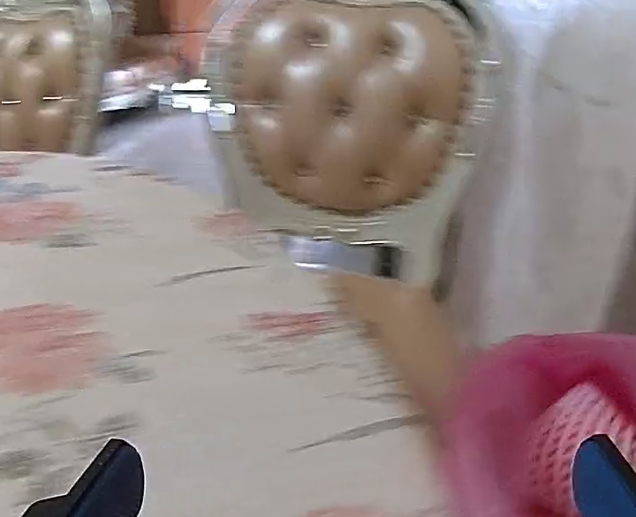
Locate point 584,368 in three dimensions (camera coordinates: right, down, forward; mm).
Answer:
(164, 66, 304)

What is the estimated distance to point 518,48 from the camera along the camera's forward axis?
2.829 feet

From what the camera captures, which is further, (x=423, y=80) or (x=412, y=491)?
(x=423, y=80)

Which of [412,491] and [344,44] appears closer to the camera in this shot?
[412,491]

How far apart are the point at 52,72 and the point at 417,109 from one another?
821mm

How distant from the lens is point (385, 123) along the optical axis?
89.6 centimetres

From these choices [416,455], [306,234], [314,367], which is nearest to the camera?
[416,455]

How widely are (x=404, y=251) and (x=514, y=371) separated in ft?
2.373

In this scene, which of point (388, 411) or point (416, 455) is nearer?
point (416, 455)

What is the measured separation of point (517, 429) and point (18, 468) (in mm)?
242

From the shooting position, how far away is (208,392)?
0.918 feet

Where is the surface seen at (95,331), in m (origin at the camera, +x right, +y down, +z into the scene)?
(-0.142, 0.045, 0.325)

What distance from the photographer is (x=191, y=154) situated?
11.716ft

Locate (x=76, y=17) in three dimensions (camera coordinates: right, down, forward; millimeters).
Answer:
(-557, -554, 1071)

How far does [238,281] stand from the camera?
15.29 inches

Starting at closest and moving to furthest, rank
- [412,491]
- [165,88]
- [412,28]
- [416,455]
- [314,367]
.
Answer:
[412,491] → [416,455] → [314,367] → [412,28] → [165,88]

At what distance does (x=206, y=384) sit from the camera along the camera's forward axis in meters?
0.285

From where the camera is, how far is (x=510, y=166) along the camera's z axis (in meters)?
0.890

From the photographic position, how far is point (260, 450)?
24.3 centimetres

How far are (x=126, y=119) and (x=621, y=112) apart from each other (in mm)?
4533

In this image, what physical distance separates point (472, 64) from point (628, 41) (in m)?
0.449

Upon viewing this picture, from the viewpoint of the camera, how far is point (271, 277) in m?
0.396

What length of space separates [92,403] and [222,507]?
100mm
